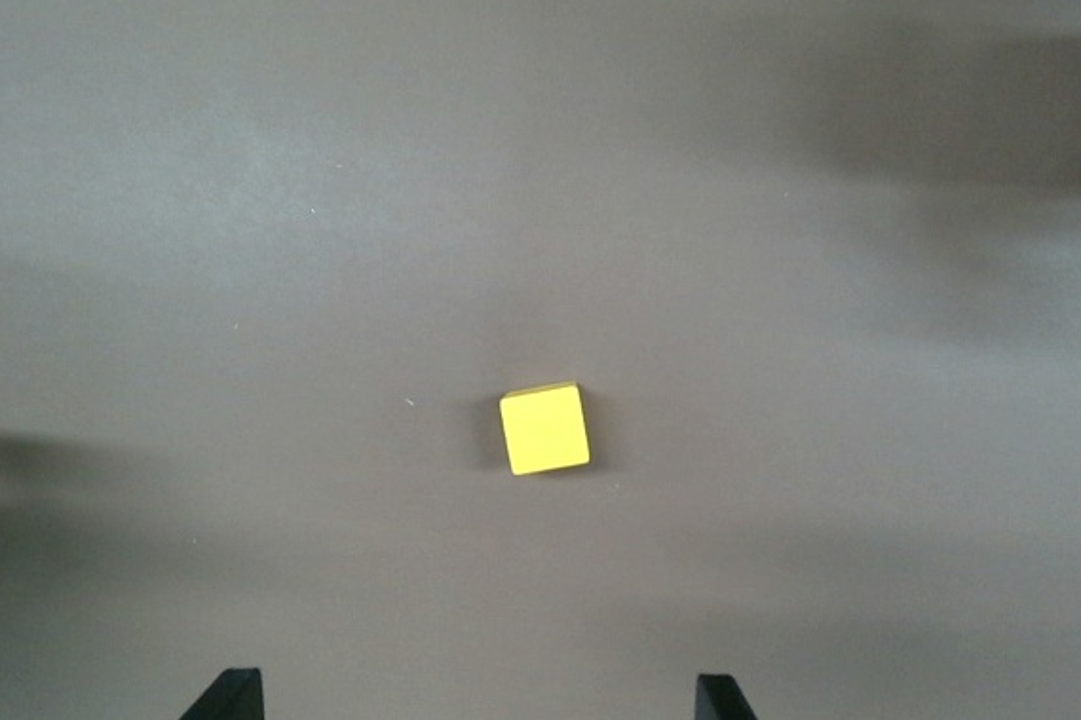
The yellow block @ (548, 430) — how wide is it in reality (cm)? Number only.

5.2

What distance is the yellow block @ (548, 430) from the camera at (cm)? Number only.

46.0

